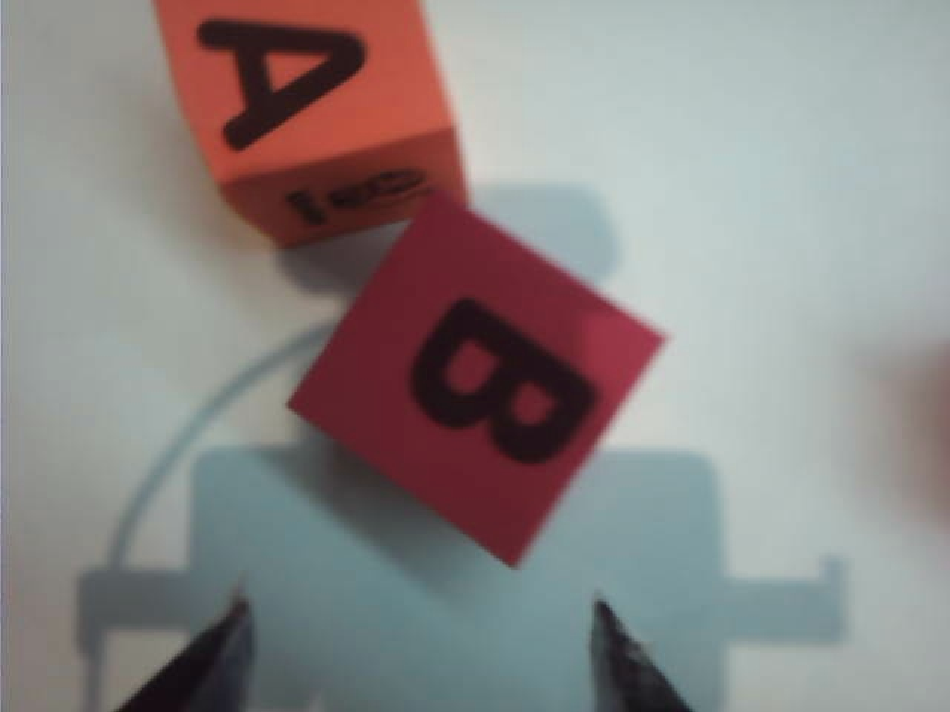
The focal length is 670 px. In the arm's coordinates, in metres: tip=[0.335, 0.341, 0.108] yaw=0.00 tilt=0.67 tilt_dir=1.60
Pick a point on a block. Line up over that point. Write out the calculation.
Block: at (315, 103)
Spot straight below the gripper: (457, 538)
Gap right in the picture: about -0.025 m
Gap up in the picture: about 0.087 m
Picture right, in the arm's axes = (cos(yaw), sin(yaw)) = (cos(0.00), sin(0.00)) = (1.000, 0.000)
Picture up, in the arm's axes = (-sin(yaw), cos(yaw)) = (0.000, 1.000)
Move = gap right * picture right + gap up * picture up = -0.025 * (1.000, 0.000) + 0.087 * (0.000, 1.000) = (-0.025, 0.087) m
New position = tip + move = (0.335, 0.341) + (-0.025, 0.087) = (0.310, 0.428) m
Distance to move = sqrt((-0.025)^2 + 0.087^2) = 0.091 m
Lined up before the move (within 0.02 m)? 0.091 >= 0.02, so no
